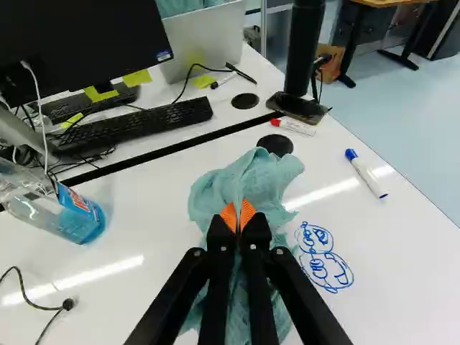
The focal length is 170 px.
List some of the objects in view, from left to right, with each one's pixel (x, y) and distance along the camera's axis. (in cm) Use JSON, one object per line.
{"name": "black keyboard", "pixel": [58, 111], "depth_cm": 61.2}
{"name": "yellow sticky note", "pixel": [65, 125], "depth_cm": 54.6}
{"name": "black keyboard", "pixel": [78, 139], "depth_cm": 46.5}
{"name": "yellow sticky note", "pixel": [91, 92], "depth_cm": 46.1}
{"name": "yellow sticky note", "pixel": [134, 79], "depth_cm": 49.1}
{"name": "yellow sticky note", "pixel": [203, 81], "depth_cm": 64.1}
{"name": "silver laptop", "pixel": [211, 37], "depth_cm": 56.4}
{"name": "red whiteboard marker", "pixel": [293, 125], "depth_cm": 44.2}
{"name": "blue whiteboard marker", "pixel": [364, 171], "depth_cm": 34.3}

